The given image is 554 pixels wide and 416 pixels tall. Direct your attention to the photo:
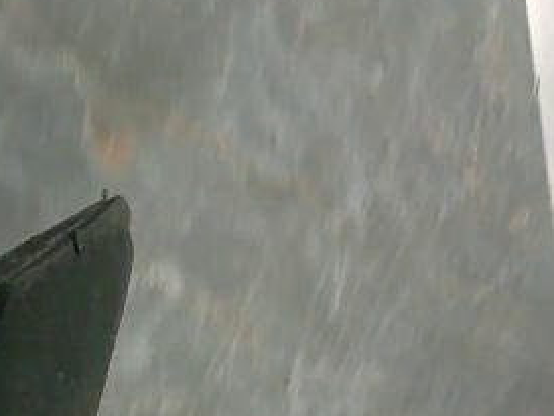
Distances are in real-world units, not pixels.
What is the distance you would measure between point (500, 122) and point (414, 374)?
0.162 m

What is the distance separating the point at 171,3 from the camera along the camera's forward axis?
239 mm

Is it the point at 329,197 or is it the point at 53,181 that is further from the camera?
the point at 329,197

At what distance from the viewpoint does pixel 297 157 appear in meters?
0.316

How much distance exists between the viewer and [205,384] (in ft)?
1.030

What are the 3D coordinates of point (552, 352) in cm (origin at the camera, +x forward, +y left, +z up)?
(77.4, -27.0, -14.1)

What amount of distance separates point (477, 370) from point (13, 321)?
52.5 cm

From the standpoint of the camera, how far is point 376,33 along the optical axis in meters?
0.336

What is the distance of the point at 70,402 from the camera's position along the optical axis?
0.126m

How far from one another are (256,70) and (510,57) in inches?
9.56

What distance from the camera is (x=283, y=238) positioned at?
32.5cm

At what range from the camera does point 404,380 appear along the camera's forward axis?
47.4cm

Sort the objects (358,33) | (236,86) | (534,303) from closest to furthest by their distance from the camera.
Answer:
(236,86) → (358,33) → (534,303)

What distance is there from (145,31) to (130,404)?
0.416 feet

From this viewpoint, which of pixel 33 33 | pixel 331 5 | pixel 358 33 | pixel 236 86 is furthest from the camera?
pixel 358 33

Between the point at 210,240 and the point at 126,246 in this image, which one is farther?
the point at 210,240

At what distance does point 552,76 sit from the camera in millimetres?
540

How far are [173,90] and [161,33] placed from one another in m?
0.020

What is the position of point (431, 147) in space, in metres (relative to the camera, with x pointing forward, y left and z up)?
(0.413, -0.081, 0.032)

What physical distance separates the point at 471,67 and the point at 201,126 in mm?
214

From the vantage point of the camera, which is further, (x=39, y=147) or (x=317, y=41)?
(x=317, y=41)

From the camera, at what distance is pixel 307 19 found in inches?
11.62

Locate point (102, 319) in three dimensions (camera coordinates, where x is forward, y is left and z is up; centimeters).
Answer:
(14.1, 2.9, -1.8)
